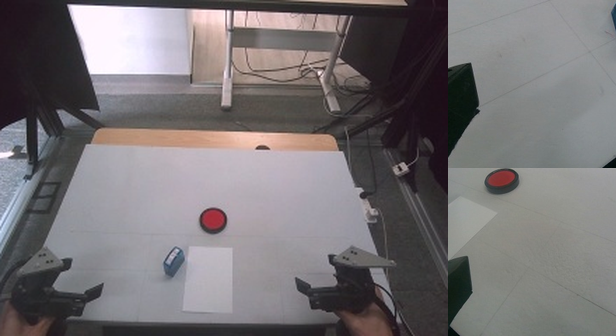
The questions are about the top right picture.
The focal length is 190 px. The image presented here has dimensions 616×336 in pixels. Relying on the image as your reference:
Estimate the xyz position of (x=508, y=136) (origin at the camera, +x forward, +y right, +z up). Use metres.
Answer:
(0.169, -0.021, -0.047)

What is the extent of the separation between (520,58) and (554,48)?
1.59 inches

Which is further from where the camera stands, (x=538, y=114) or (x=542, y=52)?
(x=542, y=52)

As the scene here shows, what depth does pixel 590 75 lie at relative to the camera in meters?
0.199

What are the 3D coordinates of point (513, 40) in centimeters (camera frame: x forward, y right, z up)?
(21.5, -1.9, 4.9)

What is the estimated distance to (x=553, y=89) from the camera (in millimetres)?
190

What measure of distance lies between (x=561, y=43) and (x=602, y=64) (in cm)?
5.3

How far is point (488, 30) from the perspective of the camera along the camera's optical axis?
219mm

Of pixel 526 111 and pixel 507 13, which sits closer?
pixel 526 111

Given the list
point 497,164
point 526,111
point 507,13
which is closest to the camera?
point 497,164

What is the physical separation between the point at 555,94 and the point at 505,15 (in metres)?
0.116

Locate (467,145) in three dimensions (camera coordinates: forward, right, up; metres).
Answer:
(0.165, -0.055, -0.053)

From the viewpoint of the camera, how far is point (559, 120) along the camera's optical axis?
176 millimetres

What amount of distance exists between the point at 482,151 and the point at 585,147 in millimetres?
92

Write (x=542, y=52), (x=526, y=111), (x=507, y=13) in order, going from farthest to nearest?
1. (x=507, y=13)
2. (x=542, y=52)
3. (x=526, y=111)

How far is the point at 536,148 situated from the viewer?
16.5cm

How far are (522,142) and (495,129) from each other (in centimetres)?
2.7

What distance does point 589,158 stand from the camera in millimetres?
162

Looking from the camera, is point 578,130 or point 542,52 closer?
point 578,130

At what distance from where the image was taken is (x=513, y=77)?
19.4cm

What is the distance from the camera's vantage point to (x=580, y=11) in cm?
24.0

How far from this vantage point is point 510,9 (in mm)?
235

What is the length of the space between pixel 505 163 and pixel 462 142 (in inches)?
1.63
